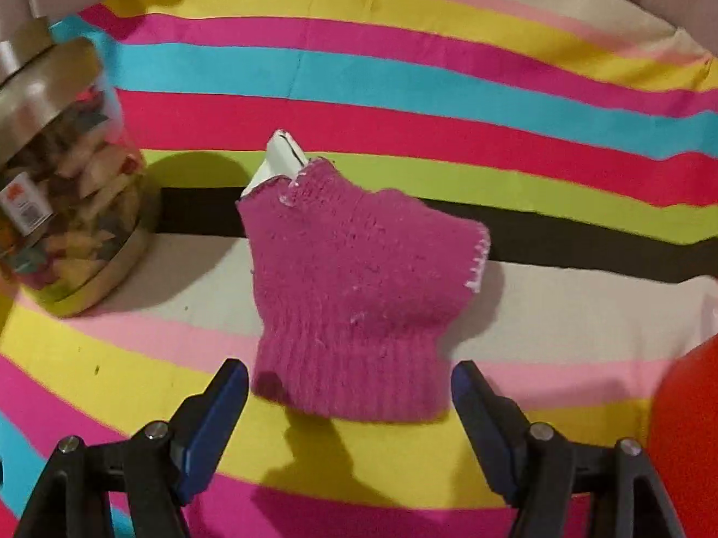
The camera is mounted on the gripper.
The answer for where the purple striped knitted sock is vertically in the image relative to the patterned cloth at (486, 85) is down.
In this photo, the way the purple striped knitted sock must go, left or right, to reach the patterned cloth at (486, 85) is right.
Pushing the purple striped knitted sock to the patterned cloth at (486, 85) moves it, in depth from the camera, farther
